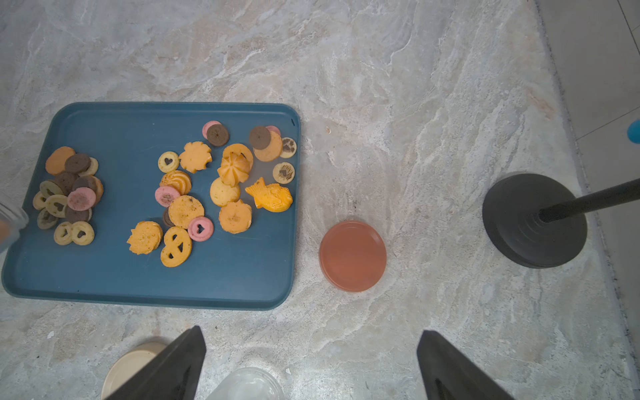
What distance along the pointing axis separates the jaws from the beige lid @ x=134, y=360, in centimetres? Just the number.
10.3
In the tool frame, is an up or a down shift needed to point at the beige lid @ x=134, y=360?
down
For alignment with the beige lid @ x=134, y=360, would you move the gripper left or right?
left
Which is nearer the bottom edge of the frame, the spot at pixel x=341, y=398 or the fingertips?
The spot at pixel x=341, y=398
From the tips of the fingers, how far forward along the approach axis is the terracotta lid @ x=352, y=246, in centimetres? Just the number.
16.9
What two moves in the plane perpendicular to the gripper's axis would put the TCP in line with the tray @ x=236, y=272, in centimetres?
left by 9.7, down by 10.9
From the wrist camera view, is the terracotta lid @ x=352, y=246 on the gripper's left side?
Nope
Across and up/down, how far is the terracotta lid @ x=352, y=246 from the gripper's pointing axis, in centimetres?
right by 5.0, down by 7.2
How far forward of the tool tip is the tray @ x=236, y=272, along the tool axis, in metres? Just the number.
0.166
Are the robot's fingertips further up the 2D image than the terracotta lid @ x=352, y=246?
Nope
